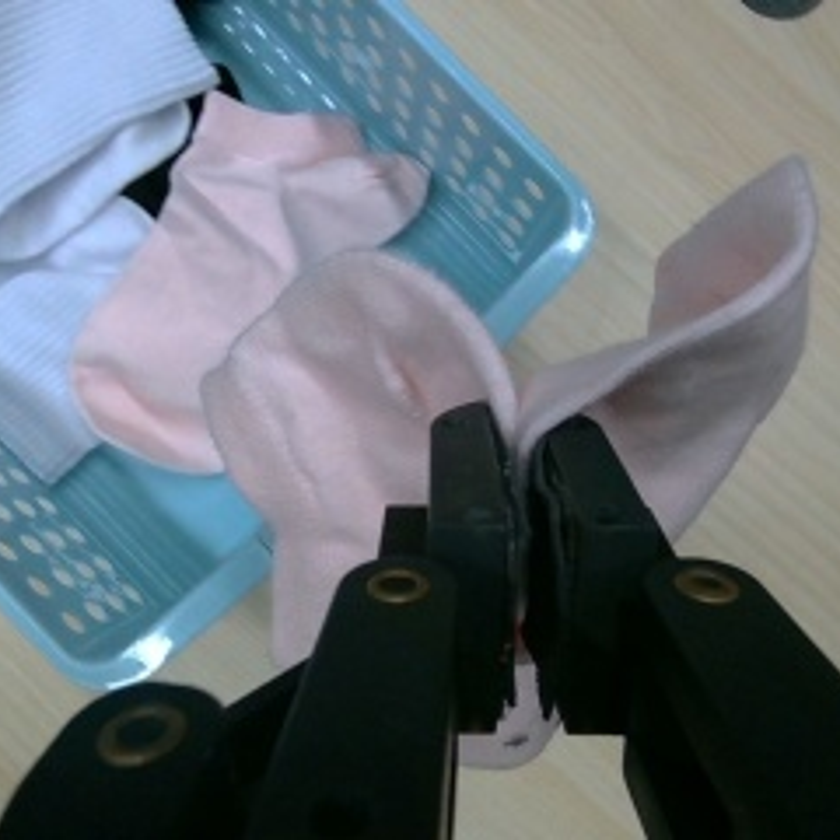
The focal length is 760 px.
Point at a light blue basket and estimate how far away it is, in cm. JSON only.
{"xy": [117, 554], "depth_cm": 28.9}
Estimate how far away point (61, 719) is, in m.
0.292
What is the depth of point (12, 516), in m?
0.248
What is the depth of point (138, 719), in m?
0.057
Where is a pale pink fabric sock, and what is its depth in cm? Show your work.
Location: (288, 197)
Edge pixels: (150, 458), (333, 115)
Size in the image = √((333 − 150)² + (458 − 115)²) = 389 px
Physical size ≈ 15.1 cm
Distance from the camera = focal length × physical size ÷ size in the image = 760 × 15.1 ÷ 389 = 29.5 cm
